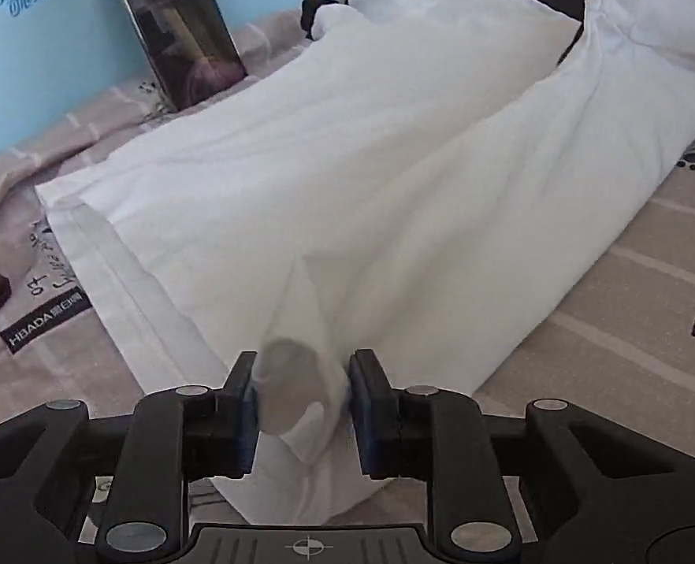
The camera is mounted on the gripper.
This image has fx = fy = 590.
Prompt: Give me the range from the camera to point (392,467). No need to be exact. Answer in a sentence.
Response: I'd say 10 centimetres.

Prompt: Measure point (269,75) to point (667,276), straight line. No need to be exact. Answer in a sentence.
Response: It comes to 32 centimetres.

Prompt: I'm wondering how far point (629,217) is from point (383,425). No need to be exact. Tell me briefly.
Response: ~18 centimetres

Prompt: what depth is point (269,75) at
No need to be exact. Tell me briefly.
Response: 42 centimetres.

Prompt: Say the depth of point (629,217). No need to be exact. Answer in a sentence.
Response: I'd say 24 centimetres.

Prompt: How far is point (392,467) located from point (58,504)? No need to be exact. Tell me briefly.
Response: About 6 centimetres.

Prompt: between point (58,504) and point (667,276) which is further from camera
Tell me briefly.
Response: Point (667,276).

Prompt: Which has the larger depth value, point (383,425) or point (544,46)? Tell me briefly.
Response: Looks like point (544,46).

